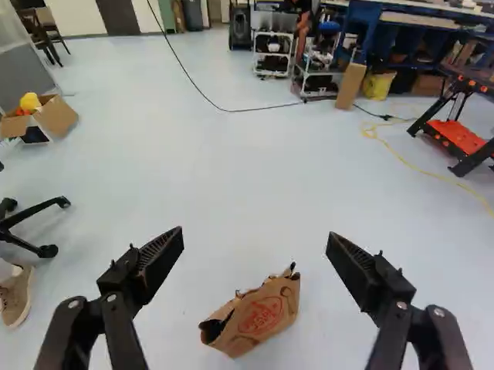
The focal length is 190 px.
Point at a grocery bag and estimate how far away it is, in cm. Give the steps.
Location: (265, 313)
Opposite edges: (206, 344), (300, 286)
Apparent size = sqrt((300 - 206)^2 + (344 - 286)^2) = 110 px
Actual size ≈ 35.3 cm
Depth = focal length * actual size / apparent size = 190 * 35.3 / 110 = 61.0 cm
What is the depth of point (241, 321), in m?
0.617
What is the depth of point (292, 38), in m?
2.558
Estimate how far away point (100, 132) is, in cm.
180.0
